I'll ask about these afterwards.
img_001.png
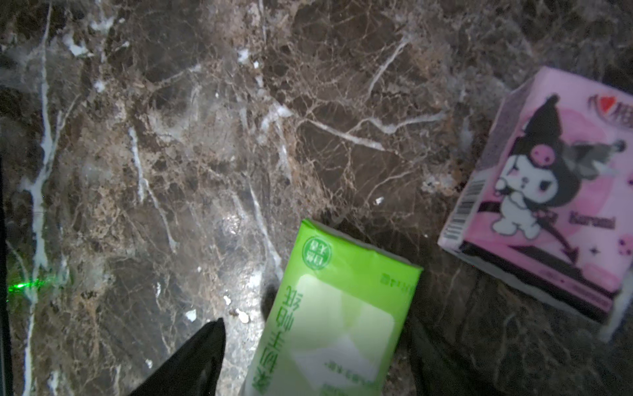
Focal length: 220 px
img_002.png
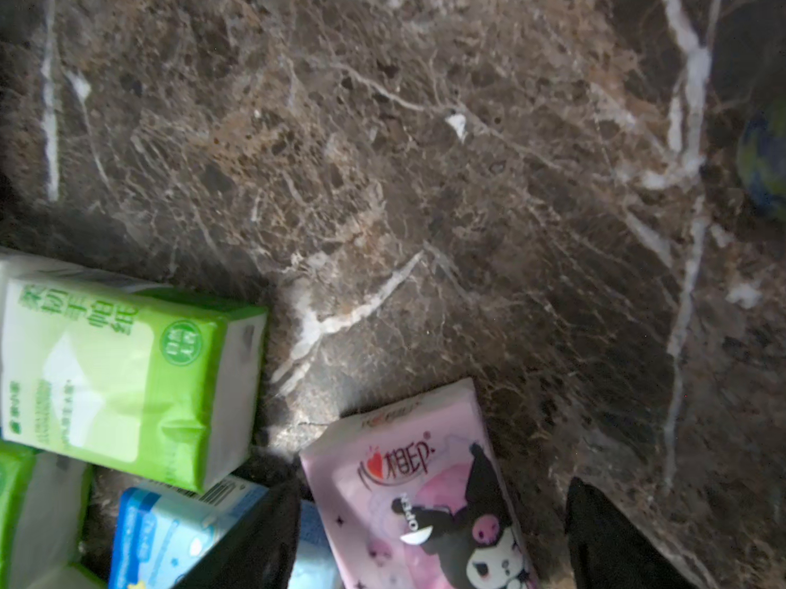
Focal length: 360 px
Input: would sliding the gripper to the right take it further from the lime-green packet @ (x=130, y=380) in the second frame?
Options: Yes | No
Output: Yes
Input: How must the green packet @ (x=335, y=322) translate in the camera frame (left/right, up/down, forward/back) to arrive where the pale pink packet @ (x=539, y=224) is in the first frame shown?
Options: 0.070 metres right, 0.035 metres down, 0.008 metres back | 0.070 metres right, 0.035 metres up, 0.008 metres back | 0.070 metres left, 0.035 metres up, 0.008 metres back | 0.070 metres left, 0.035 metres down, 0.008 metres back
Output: 0.070 metres right, 0.035 metres up, 0.008 metres back
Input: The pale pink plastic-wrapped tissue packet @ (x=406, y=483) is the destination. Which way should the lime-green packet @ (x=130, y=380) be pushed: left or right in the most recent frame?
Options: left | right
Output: right
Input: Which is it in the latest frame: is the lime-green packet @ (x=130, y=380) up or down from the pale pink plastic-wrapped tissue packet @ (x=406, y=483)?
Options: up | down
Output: up
